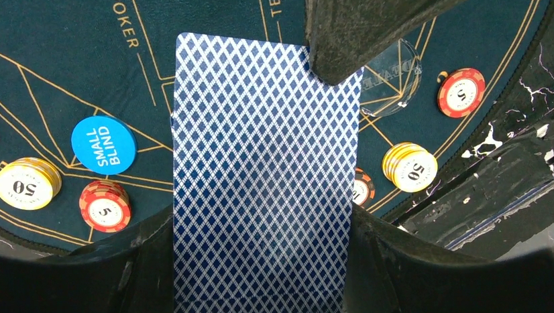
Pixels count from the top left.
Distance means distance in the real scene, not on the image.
* **the spot at pixel 373,260 to the spot at pixel 437,173 dist:** 240 millimetres
* **distance from camera to the spot at pixel 373,260:** 81 millimetres
* **nearer to lens (the spot at pixel 506,218 / the spot at pixel 94,17):** the spot at pixel 94,17
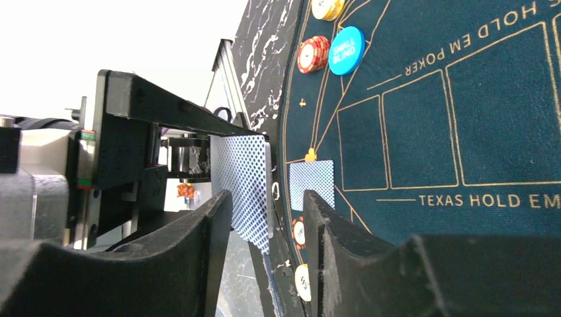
* **the spot at pixel 2,191 to the spot at pixel 484,194 dist:** 243 millimetres
* **distance from camera to the spot at pixel 287,150:** 411 millimetres
* **nearer to lens (the spot at pixel 480,257 / the spot at pixel 2,191):** the spot at pixel 480,257
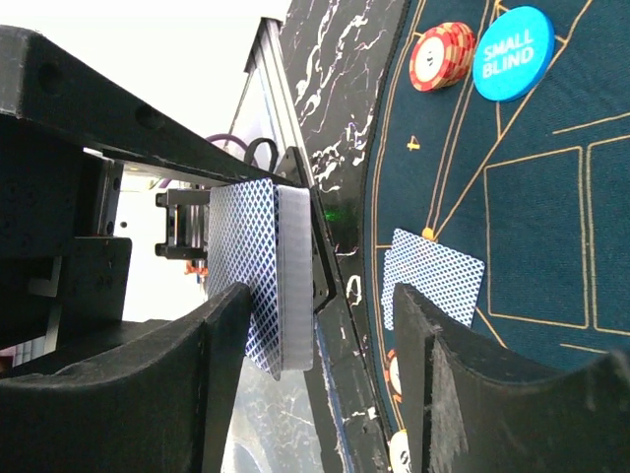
* **the spot at pixel 130,243 to the spot at pixel 364,289 dist:** 213 millimetres
* **distance from camera to the spot at pixel 309,277:** 141 millimetres
* **nearer to lens (the spot at pixel 130,243 / the spot at pixel 406,378):** the spot at pixel 406,378
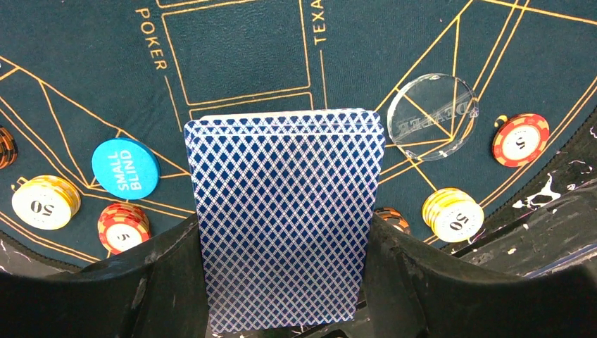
* **the spot at pixel 460,209 to the spot at pixel 199,222 dist:** 214 millimetres
* **distance from camera to the spot at pixel 115,107:** 215 millimetres
* **nearer to lens (the spot at pixel 460,209 / the spot at pixel 215,39):** the spot at pixel 215,39
